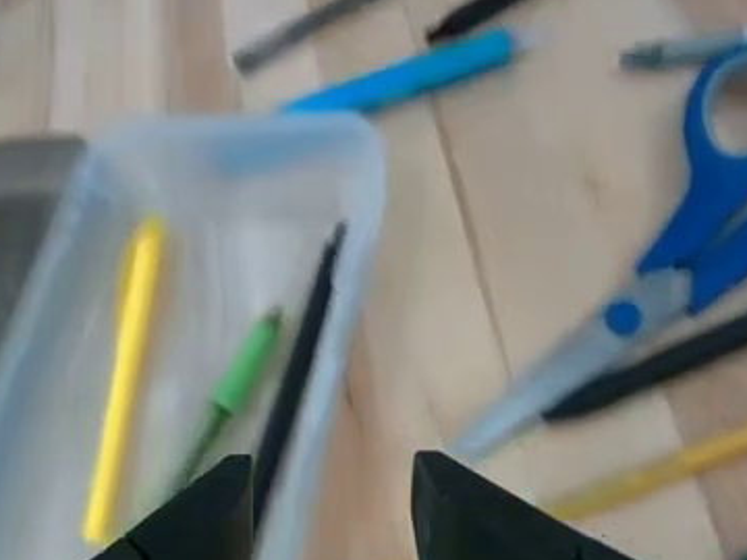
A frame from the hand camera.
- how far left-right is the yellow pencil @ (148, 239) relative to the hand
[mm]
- Left: 65 millimetres
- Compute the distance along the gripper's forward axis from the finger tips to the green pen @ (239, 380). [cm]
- 13.6 centimetres
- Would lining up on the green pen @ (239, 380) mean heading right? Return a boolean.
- False
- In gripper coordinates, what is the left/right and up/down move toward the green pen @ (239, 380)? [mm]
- Left: 24 millimetres and down: 34 millimetres
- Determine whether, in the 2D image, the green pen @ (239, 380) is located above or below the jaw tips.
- Above
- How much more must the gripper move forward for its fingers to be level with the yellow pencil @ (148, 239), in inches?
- 7.7 inches
